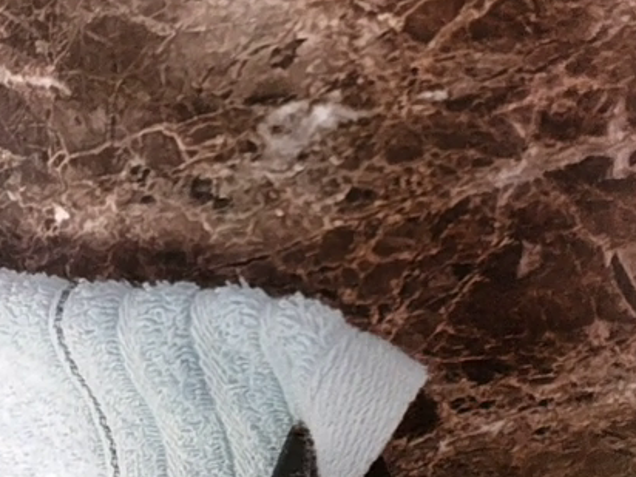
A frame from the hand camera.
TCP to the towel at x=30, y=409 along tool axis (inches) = 0.3
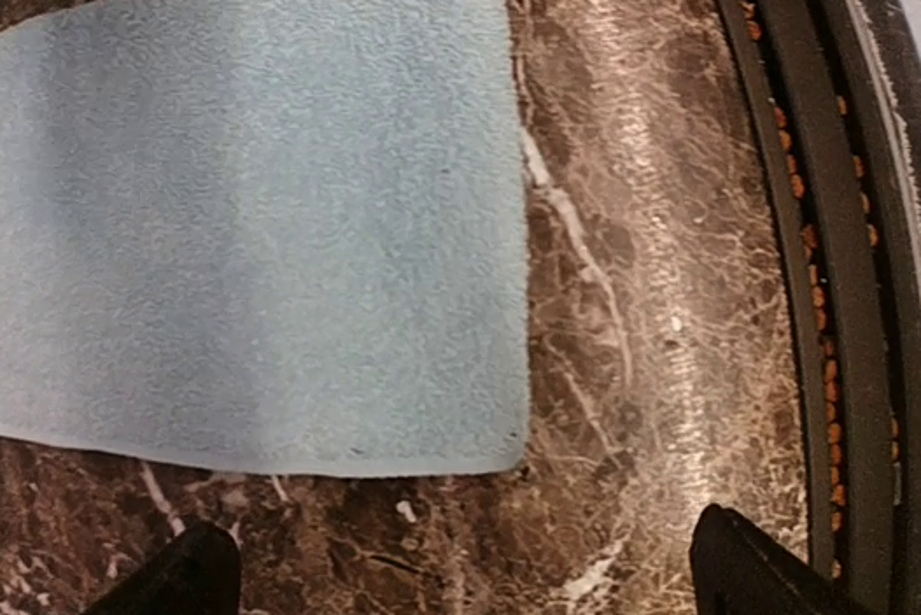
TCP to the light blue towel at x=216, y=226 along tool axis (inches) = 4.0
